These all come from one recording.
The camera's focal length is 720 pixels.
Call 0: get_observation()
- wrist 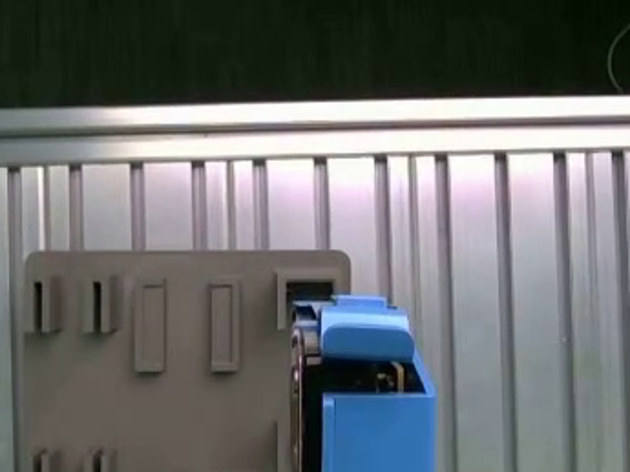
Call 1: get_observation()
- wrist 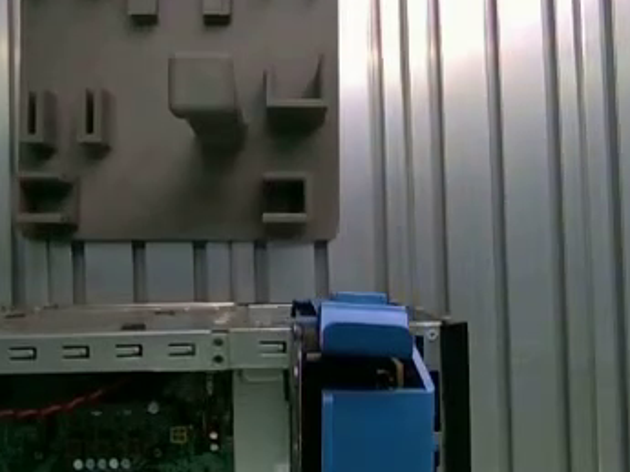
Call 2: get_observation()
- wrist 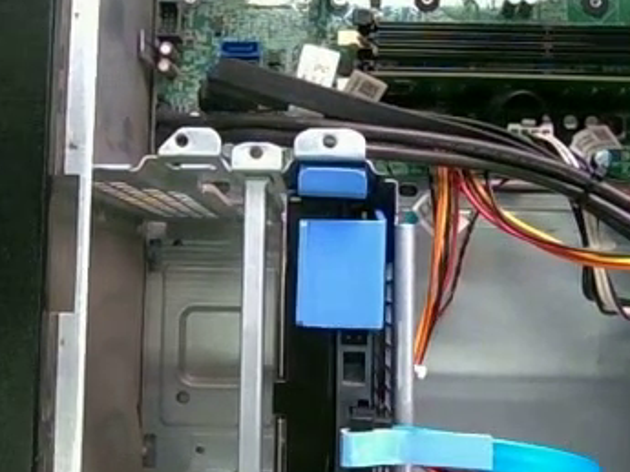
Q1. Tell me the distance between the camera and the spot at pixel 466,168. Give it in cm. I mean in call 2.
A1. 25.3 centimetres

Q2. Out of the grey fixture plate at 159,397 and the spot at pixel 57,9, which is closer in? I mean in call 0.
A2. the grey fixture plate at 159,397

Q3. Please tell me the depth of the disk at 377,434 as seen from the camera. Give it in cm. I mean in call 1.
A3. 12.1 centimetres

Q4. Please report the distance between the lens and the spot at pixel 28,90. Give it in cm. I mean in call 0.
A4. 126.1 centimetres

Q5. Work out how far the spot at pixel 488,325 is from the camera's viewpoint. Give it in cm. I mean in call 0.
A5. 47.4 centimetres

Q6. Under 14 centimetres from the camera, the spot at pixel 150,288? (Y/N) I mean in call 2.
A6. N

